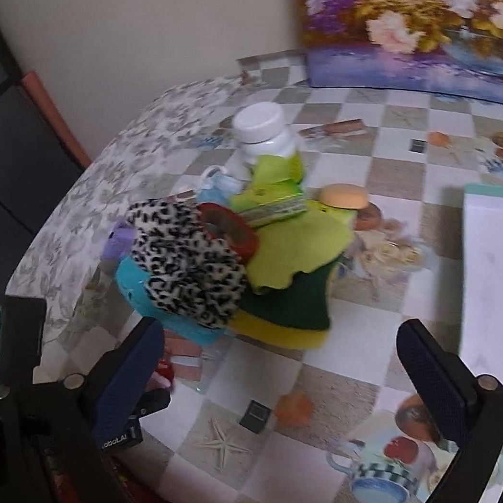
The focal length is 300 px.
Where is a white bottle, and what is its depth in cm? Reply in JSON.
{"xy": [260, 129], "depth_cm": 25.5}
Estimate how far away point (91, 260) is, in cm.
37.3
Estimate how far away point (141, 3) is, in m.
0.532
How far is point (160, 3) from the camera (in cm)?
52.4
